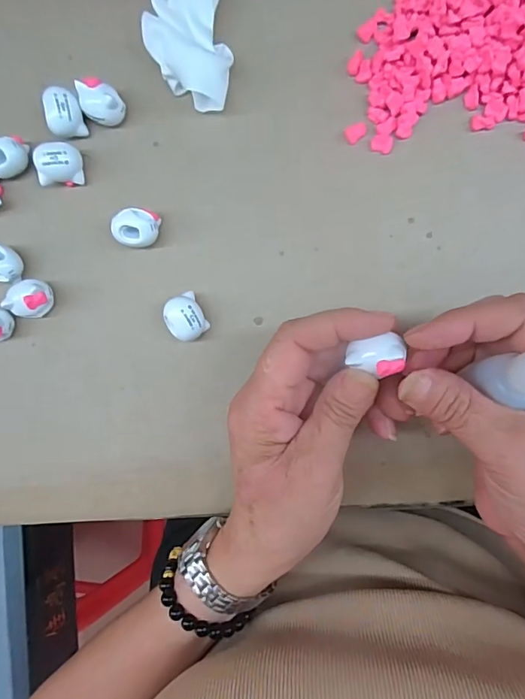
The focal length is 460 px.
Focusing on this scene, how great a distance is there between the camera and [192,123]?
0.284m

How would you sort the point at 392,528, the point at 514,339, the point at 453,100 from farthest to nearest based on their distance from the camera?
the point at 392,528 > the point at 453,100 > the point at 514,339

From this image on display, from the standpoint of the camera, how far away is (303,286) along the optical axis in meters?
0.271

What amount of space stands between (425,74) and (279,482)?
0.746 ft

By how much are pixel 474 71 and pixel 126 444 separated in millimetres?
286

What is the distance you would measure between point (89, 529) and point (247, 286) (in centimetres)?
97.3

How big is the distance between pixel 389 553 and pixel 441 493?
6.4 centimetres

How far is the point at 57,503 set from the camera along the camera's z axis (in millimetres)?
290

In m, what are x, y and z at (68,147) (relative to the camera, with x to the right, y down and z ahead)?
(-0.111, -0.114, 0.275)

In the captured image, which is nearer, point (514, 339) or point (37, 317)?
point (514, 339)

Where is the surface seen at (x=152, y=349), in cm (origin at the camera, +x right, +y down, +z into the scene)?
(-6.7, 0.1, 28.2)

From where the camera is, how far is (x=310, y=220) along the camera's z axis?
0.273 m

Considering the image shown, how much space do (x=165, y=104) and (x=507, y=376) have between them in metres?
0.242

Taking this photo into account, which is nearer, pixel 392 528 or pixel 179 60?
pixel 179 60

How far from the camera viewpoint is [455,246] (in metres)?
0.260

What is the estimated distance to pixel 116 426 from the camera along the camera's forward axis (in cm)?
28.5

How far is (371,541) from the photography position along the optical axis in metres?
0.302

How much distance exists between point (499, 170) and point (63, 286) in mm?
261

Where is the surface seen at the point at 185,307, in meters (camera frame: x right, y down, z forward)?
(-0.043, -0.023, 0.259)

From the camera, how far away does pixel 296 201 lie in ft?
0.906

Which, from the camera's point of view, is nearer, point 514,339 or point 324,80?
point 514,339

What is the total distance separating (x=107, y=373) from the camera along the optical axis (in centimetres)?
28.5

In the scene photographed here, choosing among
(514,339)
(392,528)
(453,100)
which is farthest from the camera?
(392,528)
